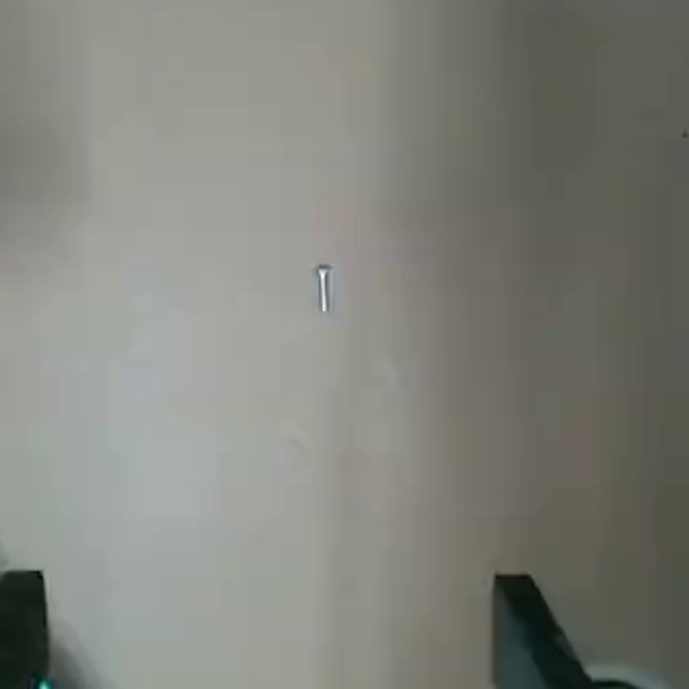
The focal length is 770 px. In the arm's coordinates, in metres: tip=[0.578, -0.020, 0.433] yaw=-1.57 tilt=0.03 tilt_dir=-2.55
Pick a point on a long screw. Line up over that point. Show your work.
Long screw: pixel (323, 286)
Where the gripper would land: (304, 318)
Offset right in the picture ≈ 0.015 m
Offset up in the picture ≈ 0.024 m
Picture right, in the arm's axes = (cos(yaw), sin(yaw)) = (cos(-1.57), sin(-1.57)) = (0.001, -1.000)
Picture up, in the arm's axes = (-sin(yaw), cos(yaw)) = (1.000, 0.001)
Move = offset right × picture right + offset up × picture up = 0.015 × (0.001, -1.000) + 0.024 × (1.000, 0.001) = (0.024, -0.015) m
Target = tip + move = (0.578, -0.020) + (0.024, -0.015) = (0.602, -0.035) m
Length of the move = √(0.024² + (-0.015)²) = 0.028 m
Lined up to begin with (within 0.02 m)? 0.028 ≥ 0.02, so no
